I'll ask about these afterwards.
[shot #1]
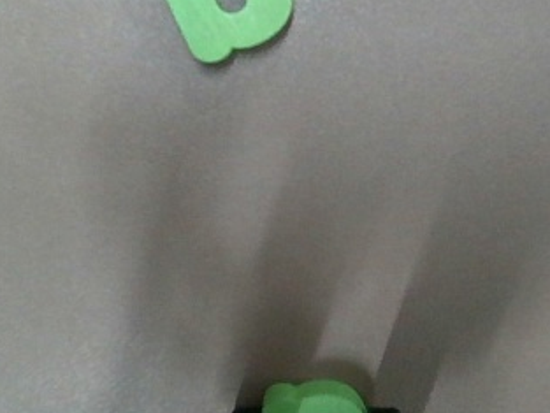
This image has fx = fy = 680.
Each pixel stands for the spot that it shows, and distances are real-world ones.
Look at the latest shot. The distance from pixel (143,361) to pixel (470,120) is 9.0 cm.
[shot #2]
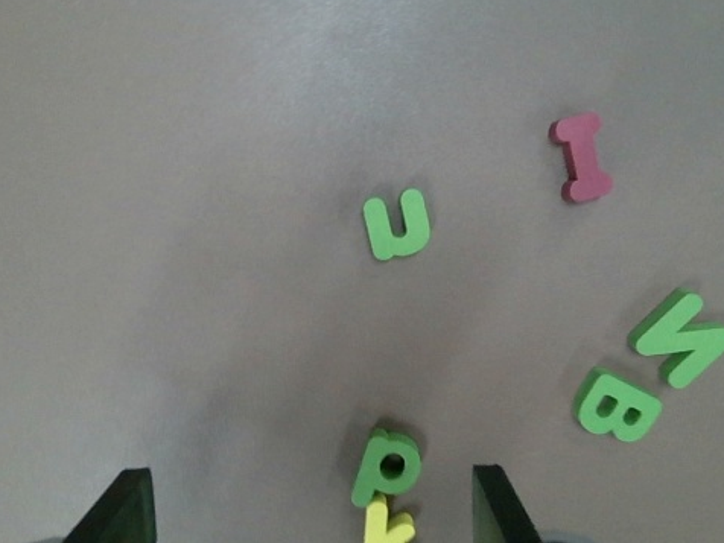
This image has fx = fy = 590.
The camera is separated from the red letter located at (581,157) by 22.0 cm.
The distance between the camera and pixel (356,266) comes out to 23.3 cm.
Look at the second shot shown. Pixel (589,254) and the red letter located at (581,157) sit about 4.0 cm from each other.
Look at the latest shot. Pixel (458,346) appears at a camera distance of 24.1 cm.
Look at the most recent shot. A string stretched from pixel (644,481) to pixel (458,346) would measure 10.4 cm.
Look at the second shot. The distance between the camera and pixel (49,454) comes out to 24.4 cm.
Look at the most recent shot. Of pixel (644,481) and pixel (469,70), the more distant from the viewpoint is pixel (644,481).
